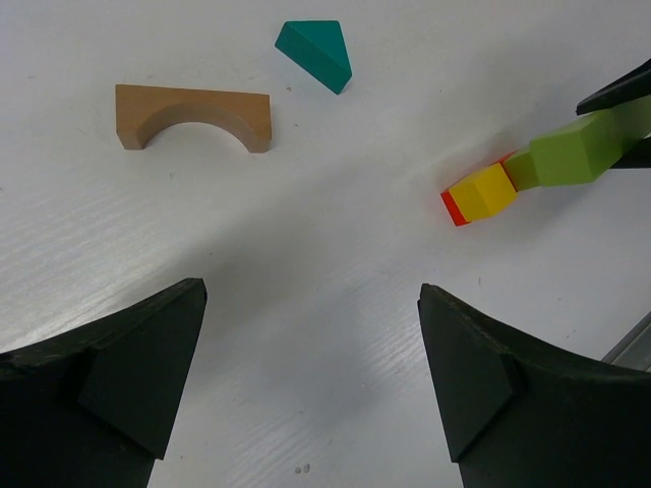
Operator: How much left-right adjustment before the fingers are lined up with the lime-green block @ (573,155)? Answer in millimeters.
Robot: 118 mm to the right.
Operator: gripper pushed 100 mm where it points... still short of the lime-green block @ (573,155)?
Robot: No.
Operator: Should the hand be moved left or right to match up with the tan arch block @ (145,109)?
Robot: Left.
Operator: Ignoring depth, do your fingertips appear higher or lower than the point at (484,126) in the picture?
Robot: Lower.
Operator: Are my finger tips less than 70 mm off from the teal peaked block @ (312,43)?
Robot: No.
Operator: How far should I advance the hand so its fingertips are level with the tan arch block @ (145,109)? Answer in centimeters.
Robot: 9 cm.
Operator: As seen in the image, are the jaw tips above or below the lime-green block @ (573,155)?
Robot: Below.
